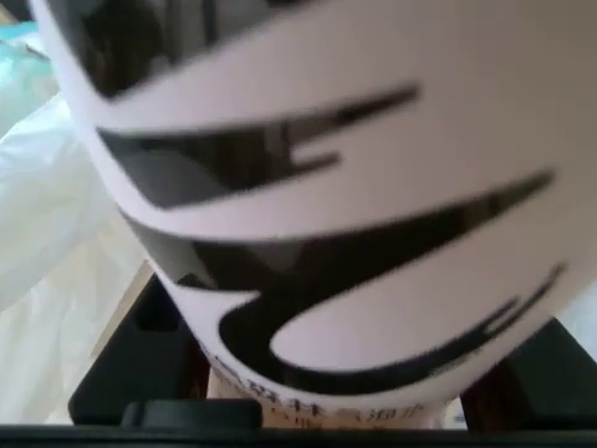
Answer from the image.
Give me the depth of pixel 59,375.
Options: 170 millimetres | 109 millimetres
170 millimetres
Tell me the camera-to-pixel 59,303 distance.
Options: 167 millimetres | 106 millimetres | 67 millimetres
167 millimetres
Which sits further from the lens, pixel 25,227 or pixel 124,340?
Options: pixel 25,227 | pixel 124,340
pixel 25,227
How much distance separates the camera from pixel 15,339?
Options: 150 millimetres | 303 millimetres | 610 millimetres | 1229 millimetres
150 millimetres
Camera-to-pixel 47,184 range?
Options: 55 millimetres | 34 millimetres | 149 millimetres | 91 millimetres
149 millimetres
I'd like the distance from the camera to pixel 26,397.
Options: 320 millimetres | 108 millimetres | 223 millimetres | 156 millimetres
156 millimetres
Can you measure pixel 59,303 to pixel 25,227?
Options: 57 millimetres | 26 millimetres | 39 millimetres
39 millimetres
